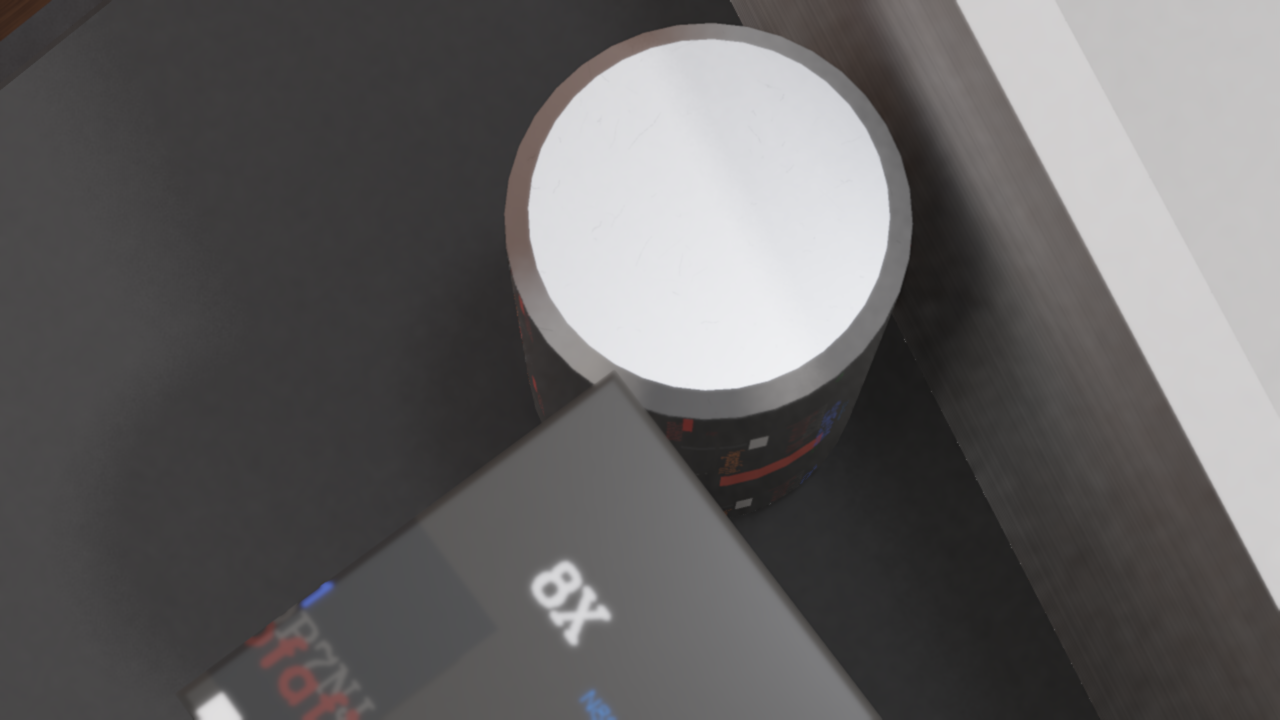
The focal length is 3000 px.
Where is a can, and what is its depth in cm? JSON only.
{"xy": [710, 248], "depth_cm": 48.1}
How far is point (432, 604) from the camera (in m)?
0.289
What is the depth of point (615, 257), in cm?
48.1
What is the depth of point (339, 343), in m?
0.602
